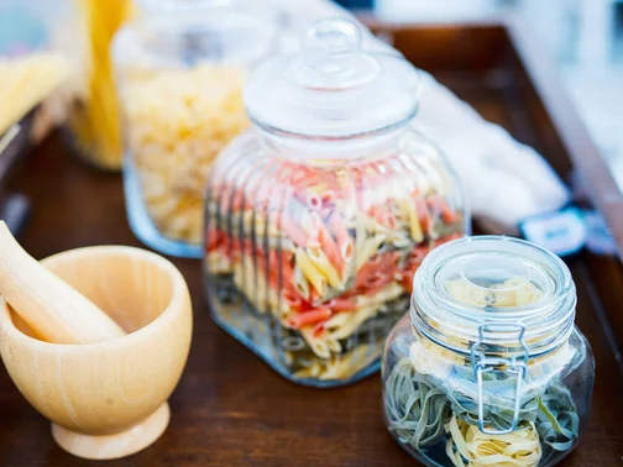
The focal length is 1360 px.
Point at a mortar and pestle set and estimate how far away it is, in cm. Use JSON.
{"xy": [89, 337], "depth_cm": 71.9}
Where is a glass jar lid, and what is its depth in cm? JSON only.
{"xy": [331, 87], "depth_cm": 75.8}
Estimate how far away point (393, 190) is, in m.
0.771
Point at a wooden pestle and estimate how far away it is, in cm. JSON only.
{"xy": [36, 290], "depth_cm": 71.1}
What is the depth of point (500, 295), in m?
0.687
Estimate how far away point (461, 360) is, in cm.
68.2
